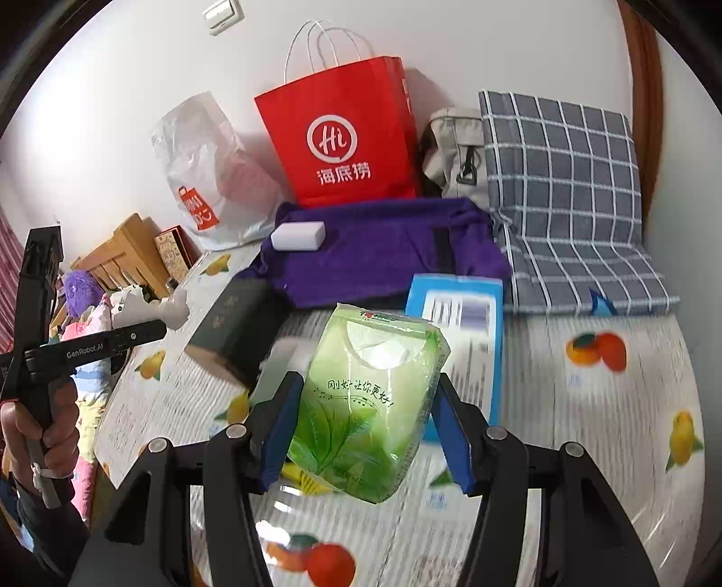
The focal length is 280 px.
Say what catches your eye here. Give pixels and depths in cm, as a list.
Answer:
- green tissue pack (367, 406): 10.2 cm

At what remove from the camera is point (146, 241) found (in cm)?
75.9

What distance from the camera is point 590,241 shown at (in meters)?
0.300

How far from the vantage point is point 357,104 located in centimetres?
33.1

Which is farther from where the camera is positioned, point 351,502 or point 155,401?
point 155,401

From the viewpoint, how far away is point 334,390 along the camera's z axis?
0.108 meters

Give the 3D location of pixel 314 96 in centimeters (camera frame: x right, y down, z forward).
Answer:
(-8.2, -32.2, 32.9)

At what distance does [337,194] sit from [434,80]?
0.940 feet

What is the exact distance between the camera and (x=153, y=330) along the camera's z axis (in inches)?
7.79

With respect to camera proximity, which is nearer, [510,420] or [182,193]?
[510,420]

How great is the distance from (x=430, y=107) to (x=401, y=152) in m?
0.144

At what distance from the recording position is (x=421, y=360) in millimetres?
104

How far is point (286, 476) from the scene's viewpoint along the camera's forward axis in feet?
0.654

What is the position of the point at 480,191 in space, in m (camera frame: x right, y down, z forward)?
(0.173, -0.177, 0.374)

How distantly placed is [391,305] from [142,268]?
1.033 m

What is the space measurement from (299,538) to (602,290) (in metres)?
0.403

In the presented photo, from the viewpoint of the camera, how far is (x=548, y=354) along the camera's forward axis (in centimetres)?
23.5

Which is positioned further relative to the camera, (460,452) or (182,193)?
(182,193)
